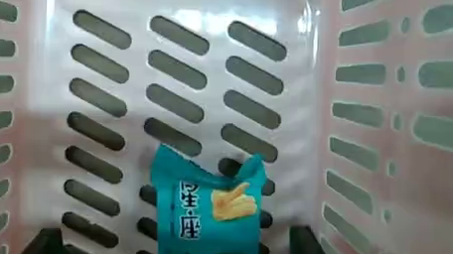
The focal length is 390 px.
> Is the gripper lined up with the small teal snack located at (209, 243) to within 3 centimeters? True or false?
True.
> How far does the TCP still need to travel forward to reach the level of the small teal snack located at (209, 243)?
14 millimeters.
